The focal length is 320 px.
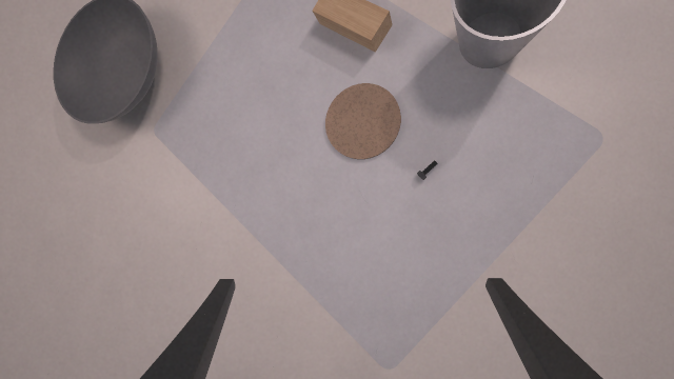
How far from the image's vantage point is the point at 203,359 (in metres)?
0.103

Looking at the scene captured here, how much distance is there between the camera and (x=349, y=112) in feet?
1.217

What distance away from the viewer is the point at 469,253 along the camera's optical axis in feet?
1.072

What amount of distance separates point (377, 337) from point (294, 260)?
12.7 cm

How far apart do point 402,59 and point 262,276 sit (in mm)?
307

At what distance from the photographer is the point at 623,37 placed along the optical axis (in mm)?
302

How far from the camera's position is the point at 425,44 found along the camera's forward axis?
0.355 m

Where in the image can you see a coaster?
(362, 121)

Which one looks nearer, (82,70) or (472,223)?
(472,223)

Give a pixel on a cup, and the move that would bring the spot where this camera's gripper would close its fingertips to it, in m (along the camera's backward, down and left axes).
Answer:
[499,24], offset (-0.195, -0.211, -0.160)

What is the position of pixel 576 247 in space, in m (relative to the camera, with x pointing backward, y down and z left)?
(-0.301, 0.055, -0.227)

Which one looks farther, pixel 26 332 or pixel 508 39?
pixel 26 332

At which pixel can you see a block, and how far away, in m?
(355,20), 0.352 m

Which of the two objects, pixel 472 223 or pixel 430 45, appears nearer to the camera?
pixel 472 223

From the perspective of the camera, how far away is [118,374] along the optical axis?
17.54 inches

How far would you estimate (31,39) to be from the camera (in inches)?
21.77

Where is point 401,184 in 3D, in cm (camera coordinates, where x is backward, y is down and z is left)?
(-35.1, -0.5, -7.2)

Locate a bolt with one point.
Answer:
(427, 170)

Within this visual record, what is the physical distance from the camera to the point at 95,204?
48.1cm

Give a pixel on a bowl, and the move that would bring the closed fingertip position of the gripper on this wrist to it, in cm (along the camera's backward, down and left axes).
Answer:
[104, 61], offset (-35.6, -23.8, 37.0)

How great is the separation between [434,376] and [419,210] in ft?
0.565

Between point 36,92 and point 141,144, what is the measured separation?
0.258 m
